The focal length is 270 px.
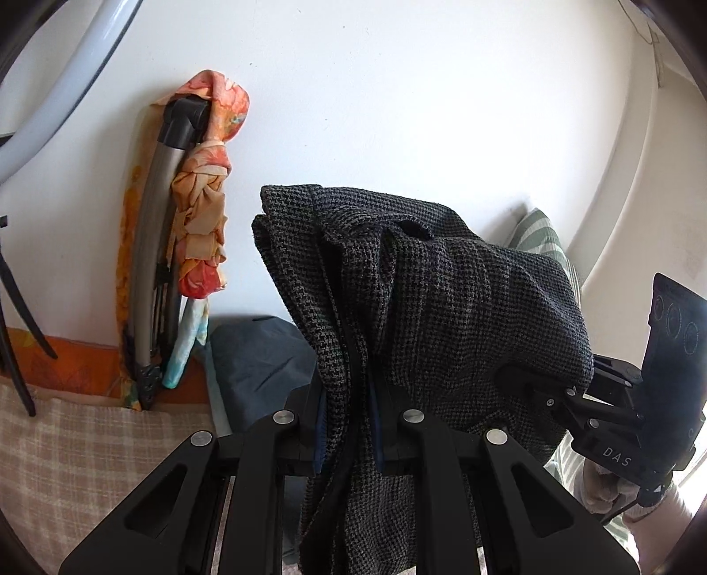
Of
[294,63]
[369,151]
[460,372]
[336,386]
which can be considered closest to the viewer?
[336,386]

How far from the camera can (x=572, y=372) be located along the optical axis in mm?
101

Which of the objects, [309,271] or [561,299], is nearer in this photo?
[309,271]

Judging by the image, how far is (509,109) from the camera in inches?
11.28

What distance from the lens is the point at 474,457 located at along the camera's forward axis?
0.198 feet

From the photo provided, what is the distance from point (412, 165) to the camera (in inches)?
11.47

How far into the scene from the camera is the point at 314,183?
25.6 cm

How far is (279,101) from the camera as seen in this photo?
189 millimetres

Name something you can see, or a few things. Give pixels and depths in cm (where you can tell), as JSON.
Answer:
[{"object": "pants", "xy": [420, 288], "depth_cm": 10.2}, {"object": "checked beige bedcover", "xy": [66, 465]}, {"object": "dark blue garment", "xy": [256, 363], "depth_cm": 26.6}]

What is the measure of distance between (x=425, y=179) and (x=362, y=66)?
0.532 feet

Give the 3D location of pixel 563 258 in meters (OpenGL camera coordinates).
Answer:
(0.441, 0.071, -0.429)

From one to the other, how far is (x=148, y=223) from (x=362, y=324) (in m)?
0.168

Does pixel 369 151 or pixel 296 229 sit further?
pixel 369 151

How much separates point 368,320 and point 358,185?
0.723ft

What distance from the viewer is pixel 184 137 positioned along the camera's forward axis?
13.3 cm

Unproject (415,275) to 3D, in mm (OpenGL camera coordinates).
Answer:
(25, 7, -101)

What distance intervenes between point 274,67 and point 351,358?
0.235m

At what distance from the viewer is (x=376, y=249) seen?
0.097m
